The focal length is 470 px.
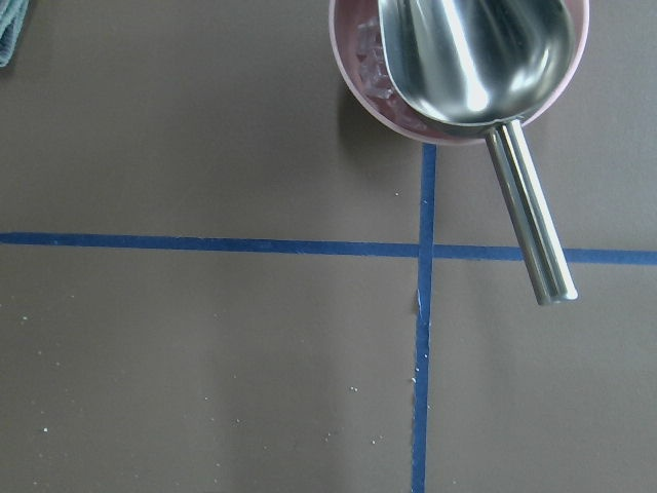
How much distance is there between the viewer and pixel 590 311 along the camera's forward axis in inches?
13.36

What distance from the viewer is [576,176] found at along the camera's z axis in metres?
0.34

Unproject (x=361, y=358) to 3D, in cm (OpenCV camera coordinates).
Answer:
(2.4, 8.5, 35.5)

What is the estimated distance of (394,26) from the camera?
27.0cm

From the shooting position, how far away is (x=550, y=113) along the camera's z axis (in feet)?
1.12

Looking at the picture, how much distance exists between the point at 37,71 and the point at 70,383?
249 mm

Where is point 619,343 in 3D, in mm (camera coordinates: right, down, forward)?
(207, 70, 338)

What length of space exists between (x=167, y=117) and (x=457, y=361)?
285 millimetres

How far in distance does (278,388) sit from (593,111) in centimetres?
30.6

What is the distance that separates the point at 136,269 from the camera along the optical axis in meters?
0.37

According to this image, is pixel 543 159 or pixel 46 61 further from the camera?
pixel 46 61

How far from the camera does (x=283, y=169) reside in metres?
0.36

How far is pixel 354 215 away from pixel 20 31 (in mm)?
303

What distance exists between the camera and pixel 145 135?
0.37m

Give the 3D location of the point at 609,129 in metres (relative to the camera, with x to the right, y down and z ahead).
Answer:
(0.199, -0.082, 0.337)

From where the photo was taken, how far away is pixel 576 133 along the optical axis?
1.112 ft

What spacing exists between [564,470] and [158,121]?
39.8 cm

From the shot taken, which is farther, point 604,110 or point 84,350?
point 84,350

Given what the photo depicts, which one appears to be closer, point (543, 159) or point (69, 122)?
point (543, 159)

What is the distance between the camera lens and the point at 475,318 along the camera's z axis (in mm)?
347

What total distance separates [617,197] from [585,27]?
5.03 inches
